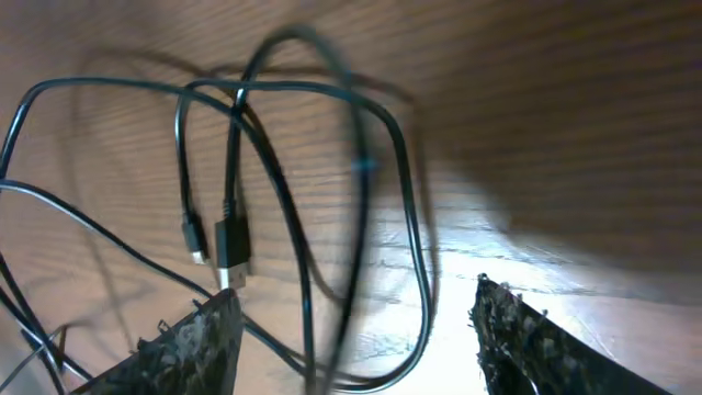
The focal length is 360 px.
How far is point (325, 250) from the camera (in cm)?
15.0
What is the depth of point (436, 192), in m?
0.123
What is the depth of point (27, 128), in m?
0.245
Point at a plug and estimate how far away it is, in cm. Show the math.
Location: (233, 226)
Edges: (217, 253), (250, 251)
Span in pixels = √((250 − 217)² + (253 − 251)²) = 33 px
Real span ≈ 1.5 cm
Distance from the camera = focal length × real span / span in pixels = 360 × 1.5 / 33 = 16.4 cm
